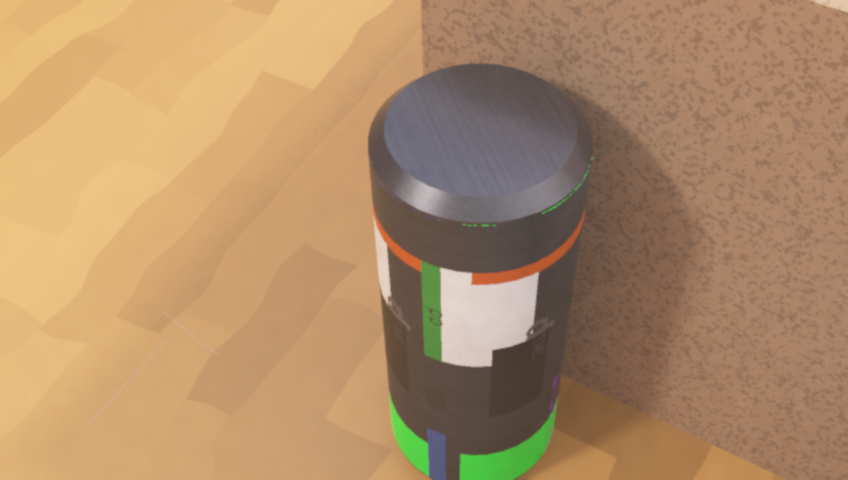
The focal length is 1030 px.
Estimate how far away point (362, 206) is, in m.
0.406
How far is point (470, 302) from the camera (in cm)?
24.8
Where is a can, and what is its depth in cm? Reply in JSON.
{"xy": [477, 262], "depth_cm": 23.7}
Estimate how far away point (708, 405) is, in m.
0.322
